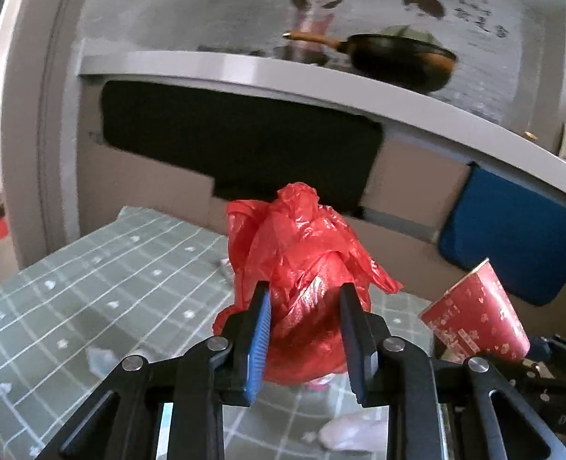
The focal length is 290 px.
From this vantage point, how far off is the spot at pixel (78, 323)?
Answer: 268 mm
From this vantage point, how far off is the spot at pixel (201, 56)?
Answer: 443 mm
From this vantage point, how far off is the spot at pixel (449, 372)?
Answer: 65 mm
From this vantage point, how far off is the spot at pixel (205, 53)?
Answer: 439 mm
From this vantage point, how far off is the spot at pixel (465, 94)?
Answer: 783 mm
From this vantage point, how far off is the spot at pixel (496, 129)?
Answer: 341 mm
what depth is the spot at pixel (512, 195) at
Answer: 385 mm
